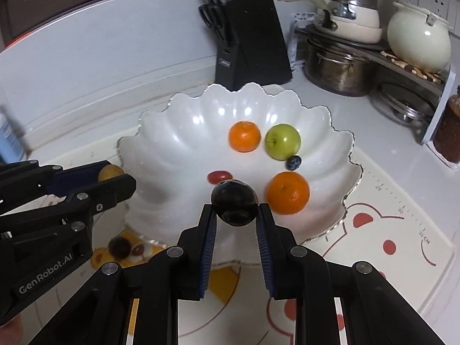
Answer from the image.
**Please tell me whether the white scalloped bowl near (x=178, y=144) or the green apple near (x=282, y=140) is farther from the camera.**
Of the white scalloped bowl near (x=178, y=144) and the green apple near (x=282, y=140), the camera is farther from the white scalloped bowl.

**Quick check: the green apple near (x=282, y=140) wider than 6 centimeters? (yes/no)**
No

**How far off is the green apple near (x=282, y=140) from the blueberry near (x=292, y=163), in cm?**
The 3D distance between the blueberry near (x=292, y=163) and the green apple near (x=282, y=140) comes to 3.3 centimeters.

